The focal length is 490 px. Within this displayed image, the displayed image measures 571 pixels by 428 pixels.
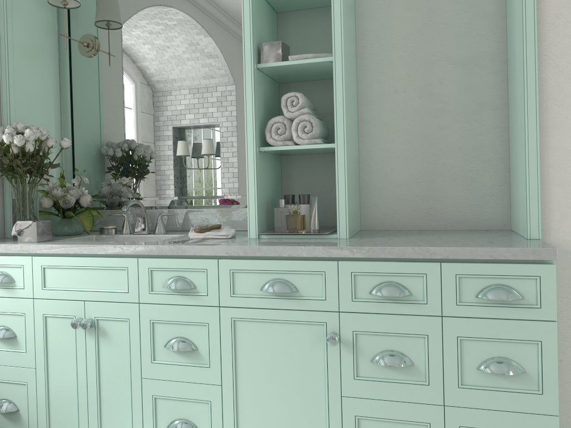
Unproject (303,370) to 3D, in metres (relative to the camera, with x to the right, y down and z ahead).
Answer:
(0.08, 0.75, 2.09)

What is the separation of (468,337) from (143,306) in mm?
1421

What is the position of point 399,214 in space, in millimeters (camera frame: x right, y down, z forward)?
(617, 117, 2673)

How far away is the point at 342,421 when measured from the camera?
2.05 m

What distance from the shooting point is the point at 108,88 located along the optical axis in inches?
124

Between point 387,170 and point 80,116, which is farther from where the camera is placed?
point 80,116

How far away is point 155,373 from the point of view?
7.49ft

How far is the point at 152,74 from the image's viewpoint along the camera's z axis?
3064mm

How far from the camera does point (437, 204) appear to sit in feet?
8.59

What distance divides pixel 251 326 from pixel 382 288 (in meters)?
0.60

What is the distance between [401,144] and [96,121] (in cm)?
193

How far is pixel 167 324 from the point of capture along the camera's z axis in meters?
2.27

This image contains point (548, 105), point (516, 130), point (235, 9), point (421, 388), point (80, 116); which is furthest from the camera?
point (80, 116)

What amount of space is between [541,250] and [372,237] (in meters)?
0.74

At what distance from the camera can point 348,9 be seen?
248 centimetres

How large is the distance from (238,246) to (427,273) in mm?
796

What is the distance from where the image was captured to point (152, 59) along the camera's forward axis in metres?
3.06

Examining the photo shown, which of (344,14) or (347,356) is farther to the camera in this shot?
(344,14)

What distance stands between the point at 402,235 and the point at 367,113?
72 cm

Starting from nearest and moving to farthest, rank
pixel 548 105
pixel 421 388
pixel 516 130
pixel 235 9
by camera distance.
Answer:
1. pixel 421 388
2. pixel 548 105
3. pixel 516 130
4. pixel 235 9

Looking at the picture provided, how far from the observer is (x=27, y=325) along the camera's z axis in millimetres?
2477

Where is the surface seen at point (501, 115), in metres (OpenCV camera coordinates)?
(1.10, -0.40, 2.52)

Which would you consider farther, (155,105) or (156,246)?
(155,105)
